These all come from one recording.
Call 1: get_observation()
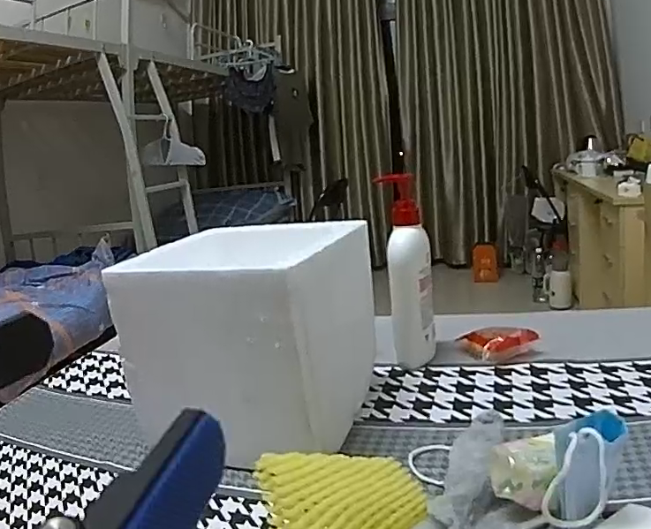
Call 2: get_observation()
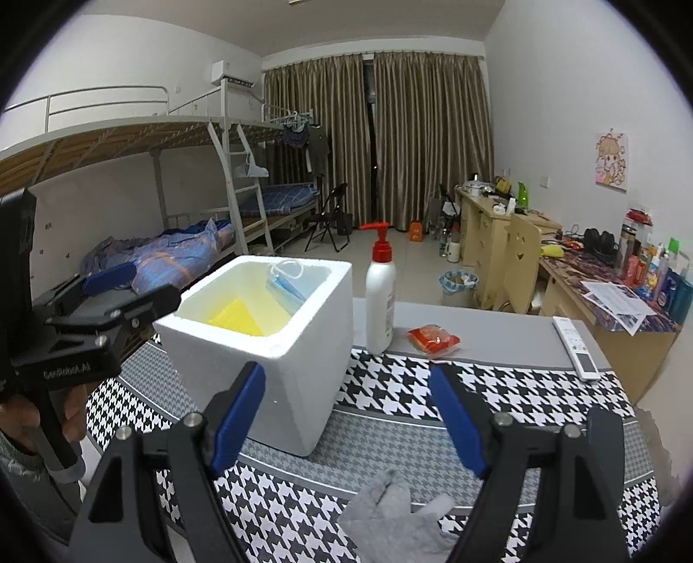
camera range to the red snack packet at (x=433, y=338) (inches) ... 15.9
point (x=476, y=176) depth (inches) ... 112.5
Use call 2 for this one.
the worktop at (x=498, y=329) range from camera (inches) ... 17.5
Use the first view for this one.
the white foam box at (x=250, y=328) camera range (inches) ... 14.4
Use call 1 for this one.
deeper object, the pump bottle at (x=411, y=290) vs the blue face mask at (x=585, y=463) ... pump bottle
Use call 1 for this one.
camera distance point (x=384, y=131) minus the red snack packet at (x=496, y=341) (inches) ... 135.5
